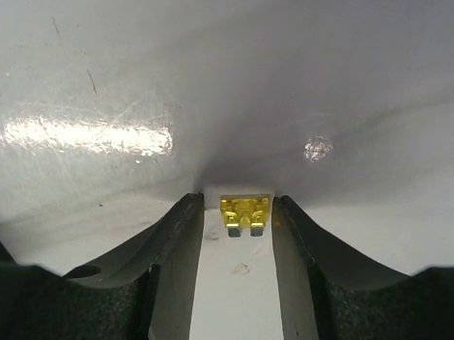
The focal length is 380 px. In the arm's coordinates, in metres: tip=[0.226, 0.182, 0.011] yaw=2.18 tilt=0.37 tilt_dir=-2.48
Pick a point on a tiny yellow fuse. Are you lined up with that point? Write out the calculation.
Tiny yellow fuse: at (242, 212)
Where the gripper would land: (229, 202)
Error right in the image ≈ 0.005 m
Error up in the image ≈ -0.003 m
Image right, in the arm's axes = (cos(yaw), sin(yaw)) = (cos(2.18), sin(2.18)) = (-0.572, 0.820)
Image up, in the arm's axes = (-sin(yaw), cos(yaw)) = (-0.820, -0.572)
Move = error right × image right + error up × image up = 0.005 × (-0.572, 0.820) + (-0.003) × (-0.820, -0.572) = (0.000, 0.006) m
New position = tip + move = (0.226, 0.182) + (0.000, 0.006) = (0.226, 0.188) m
Length of the move = √(0.000² + 0.006²) = 0.006 m
Lined up (within 0.02 m)? 0.006 < 0.02, so yes
